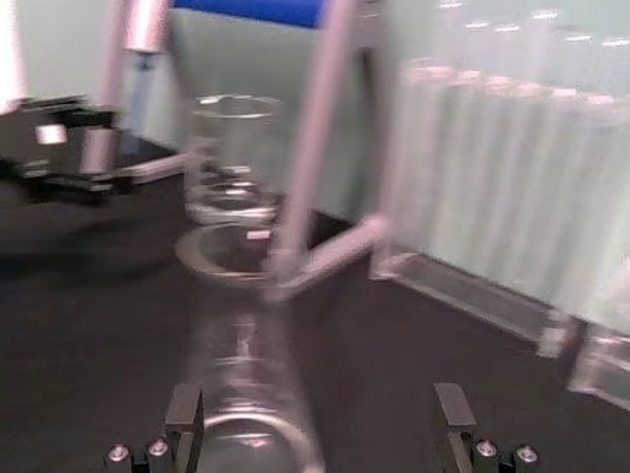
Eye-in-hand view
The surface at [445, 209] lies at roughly 0.526 m from the camera.
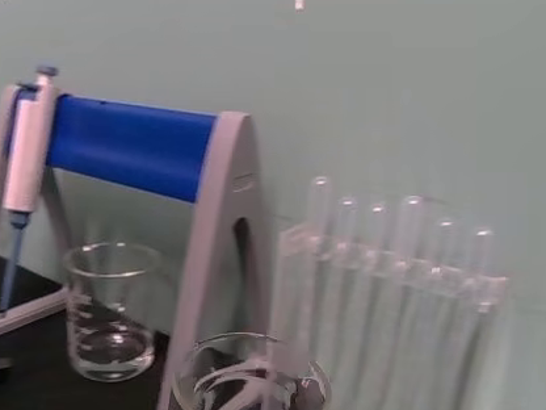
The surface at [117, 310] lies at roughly 0.473 m from the camera.
